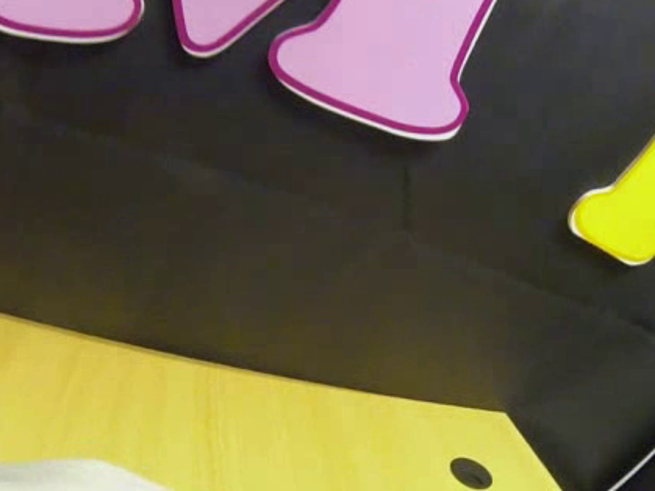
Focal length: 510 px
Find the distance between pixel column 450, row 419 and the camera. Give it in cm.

About 57.1 centimeters.

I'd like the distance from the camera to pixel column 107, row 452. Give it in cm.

About 34.6 centimeters.

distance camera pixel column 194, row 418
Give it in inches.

About 16.8 inches.

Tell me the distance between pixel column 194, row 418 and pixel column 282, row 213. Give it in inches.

About 9.1 inches.

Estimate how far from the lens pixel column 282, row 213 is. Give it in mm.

About 388 millimeters.

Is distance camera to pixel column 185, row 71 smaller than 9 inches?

No.

